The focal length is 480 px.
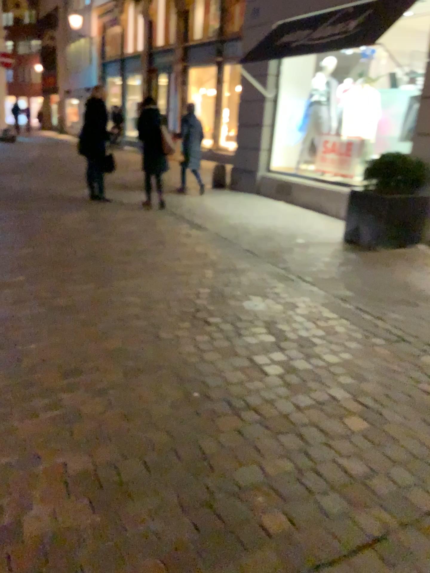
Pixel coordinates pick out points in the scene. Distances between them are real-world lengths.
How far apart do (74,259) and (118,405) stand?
7.54 feet

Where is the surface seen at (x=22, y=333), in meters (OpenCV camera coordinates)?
(-1.11, 0.31, 2.81)

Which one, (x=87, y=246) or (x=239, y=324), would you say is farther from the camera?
(x=87, y=246)

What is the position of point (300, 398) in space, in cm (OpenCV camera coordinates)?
(42, 57, 234)

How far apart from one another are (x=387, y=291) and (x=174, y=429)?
2703 millimetres

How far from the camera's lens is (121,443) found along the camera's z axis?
6.28 ft

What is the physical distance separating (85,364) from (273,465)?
113cm

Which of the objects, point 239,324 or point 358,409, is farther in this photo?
point 239,324

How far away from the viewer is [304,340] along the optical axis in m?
3.01

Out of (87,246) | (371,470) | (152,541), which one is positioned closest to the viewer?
(152,541)

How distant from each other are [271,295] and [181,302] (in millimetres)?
756

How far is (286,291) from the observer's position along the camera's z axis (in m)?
3.90

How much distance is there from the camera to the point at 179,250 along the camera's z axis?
473 centimetres

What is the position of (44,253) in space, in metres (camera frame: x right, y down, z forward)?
(-1.51, -0.24, 4.31)

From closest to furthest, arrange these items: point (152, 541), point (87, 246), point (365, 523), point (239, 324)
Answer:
point (152, 541)
point (365, 523)
point (239, 324)
point (87, 246)

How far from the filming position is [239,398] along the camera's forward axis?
2.29m

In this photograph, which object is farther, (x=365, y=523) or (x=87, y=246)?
(x=87, y=246)

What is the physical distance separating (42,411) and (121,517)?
2.33ft

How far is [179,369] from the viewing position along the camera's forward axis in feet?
8.21

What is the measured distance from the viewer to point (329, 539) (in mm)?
1525

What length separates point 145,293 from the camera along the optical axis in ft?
11.6

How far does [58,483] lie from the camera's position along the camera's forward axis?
67.0 inches

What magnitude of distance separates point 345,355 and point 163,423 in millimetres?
1279
